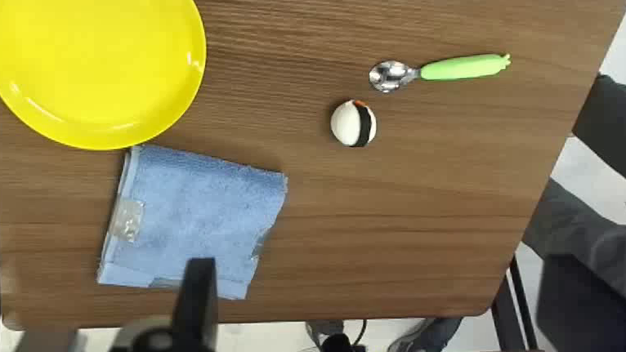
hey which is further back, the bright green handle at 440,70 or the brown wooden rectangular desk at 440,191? The brown wooden rectangular desk.
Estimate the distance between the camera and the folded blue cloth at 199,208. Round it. 59 cm.
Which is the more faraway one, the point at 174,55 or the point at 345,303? The point at 345,303.
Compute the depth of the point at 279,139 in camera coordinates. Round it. 61 cm.
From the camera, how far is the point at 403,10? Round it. 57 cm.
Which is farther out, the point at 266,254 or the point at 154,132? The point at 266,254.
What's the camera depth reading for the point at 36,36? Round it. 49 cm.
